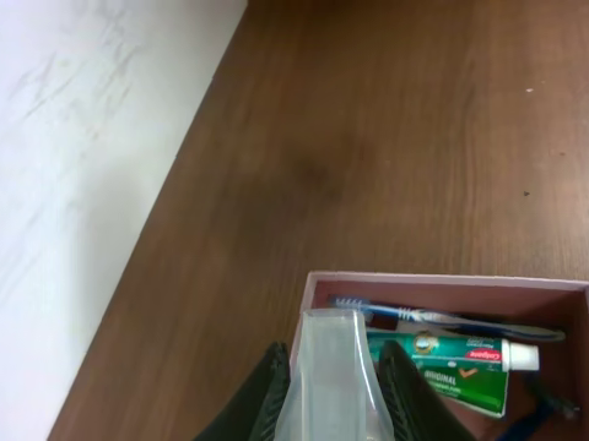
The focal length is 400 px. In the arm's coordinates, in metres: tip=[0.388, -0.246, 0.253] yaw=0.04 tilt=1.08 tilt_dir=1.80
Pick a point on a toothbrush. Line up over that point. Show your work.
Toothbrush: at (437, 321)
Going straight down, the gripper lands: below the image
Gap right in the image ≈ 0.005 m
Gap up in the image ≈ 0.089 m
Image right, in the arm's axes = (cos(yaw), sin(yaw)) = (cos(0.04), sin(0.04)) = (0.999, 0.040)
Image up, in the arm's axes = (-sin(yaw), cos(yaw)) = (-0.040, 0.999)
Move = gap right × image right + gap up × image up = 0.005 × (0.999, 0.040) + 0.089 × (-0.040, 0.999) = (0.001, 0.089) m
Target = tip + move = (0.388, -0.246) + (0.001, 0.089) = (0.389, -0.157) m
Length of the move = √(0.001² + 0.089²) = 0.089 m
Lined up before the move (within 0.02 m)? 0.089 ≥ 0.02, so no
